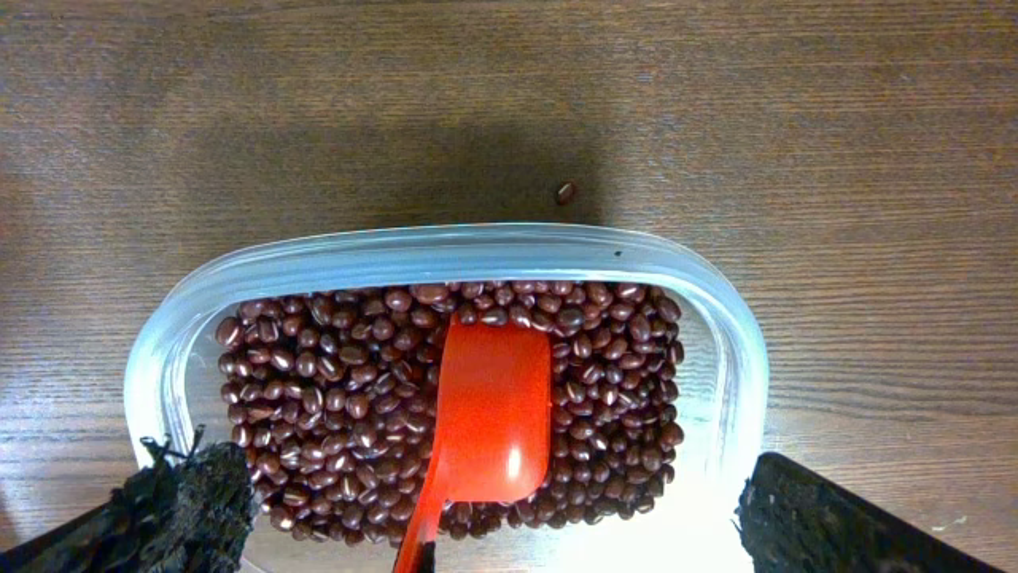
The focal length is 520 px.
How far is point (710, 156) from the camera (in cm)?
18.6
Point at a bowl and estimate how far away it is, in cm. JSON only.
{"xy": [673, 538], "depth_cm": 24.4}
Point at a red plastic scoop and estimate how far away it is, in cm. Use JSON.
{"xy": [493, 419], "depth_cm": 13.7}
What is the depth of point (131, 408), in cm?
12.2
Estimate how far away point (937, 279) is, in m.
0.207
